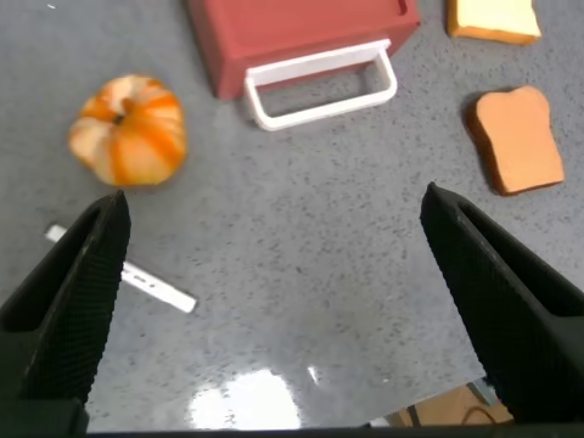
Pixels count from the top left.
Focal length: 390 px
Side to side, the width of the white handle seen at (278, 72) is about 5.7 centimeters.
